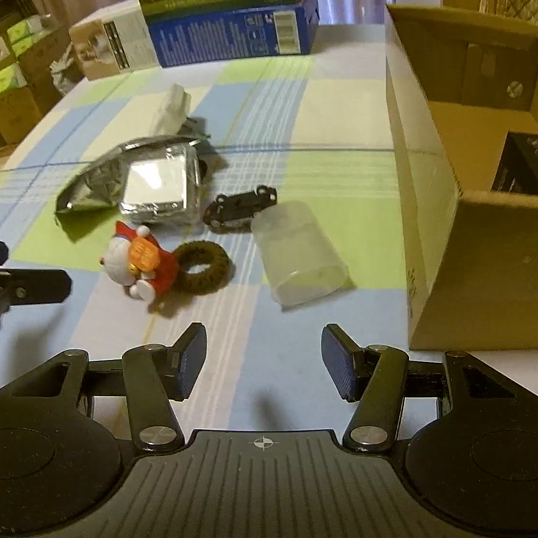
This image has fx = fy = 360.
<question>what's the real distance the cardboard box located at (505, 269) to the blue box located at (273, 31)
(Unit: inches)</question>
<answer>21.3</answer>
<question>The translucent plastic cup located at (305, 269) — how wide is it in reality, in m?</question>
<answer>0.050</answer>
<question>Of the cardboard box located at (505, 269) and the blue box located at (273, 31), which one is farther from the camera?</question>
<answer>blue box</answer>
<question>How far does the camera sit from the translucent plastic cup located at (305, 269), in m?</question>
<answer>0.239</answer>
